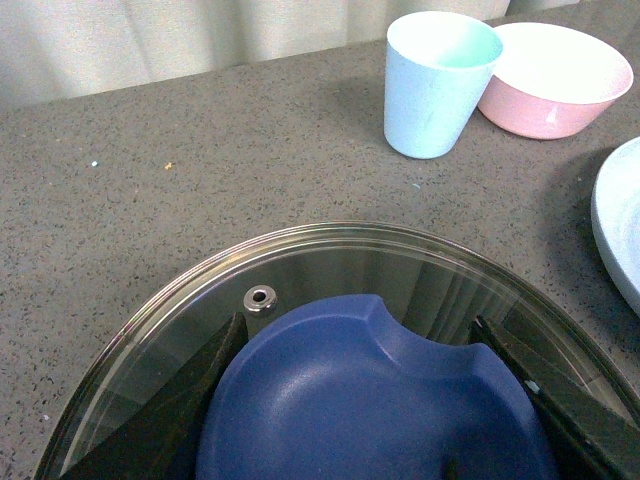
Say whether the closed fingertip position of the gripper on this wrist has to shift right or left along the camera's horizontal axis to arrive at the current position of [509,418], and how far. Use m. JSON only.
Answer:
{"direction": "right", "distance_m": 0.025}

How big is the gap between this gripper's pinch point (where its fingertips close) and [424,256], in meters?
0.063

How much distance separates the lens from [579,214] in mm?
280

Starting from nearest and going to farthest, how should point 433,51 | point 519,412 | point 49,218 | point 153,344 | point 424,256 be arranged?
point 519,412
point 153,344
point 424,256
point 49,218
point 433,51

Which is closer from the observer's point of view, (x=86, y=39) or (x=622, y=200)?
(x=622, y=200)

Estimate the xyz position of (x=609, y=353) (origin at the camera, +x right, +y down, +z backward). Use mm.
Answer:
(159, 59, -216)

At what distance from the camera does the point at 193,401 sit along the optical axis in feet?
0.226

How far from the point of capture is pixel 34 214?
26.5 cm

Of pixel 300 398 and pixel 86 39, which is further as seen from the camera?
pixel 86 39

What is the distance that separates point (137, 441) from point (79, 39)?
365 millimetres

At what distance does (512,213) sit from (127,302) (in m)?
0.257

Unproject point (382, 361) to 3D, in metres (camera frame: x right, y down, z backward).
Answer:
(0.013, 0.024, -0.082)

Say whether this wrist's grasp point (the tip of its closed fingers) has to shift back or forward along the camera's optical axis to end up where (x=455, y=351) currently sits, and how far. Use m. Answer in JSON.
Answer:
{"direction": "back", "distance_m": 0.022}

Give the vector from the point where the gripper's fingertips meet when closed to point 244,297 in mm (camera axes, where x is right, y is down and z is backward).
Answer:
(-34, -4, -32)

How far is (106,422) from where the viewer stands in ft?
0.367

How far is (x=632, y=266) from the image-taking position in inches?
9.68

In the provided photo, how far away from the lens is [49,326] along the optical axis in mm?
216

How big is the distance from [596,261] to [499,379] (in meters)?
0.232

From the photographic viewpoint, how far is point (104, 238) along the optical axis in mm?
254

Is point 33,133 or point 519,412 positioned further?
point 33,133

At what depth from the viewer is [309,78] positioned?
379mm

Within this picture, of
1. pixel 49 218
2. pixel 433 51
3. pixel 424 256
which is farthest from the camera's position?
pixel 433 51

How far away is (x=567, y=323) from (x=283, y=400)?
0.105 metres

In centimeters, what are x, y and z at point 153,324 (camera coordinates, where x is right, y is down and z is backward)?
(-5.4, 2.6, -13.0)

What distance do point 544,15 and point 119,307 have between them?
0.569 meters

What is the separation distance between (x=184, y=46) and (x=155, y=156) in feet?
0.405

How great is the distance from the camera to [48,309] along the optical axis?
0.223m
